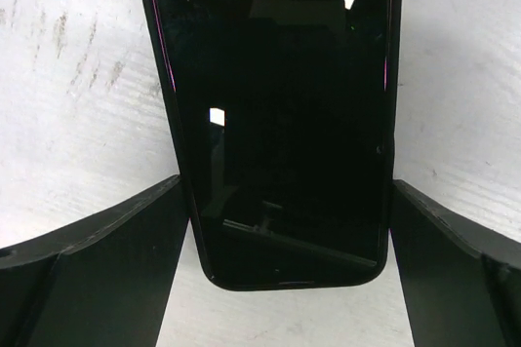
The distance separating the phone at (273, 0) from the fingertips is 6.8 cm.
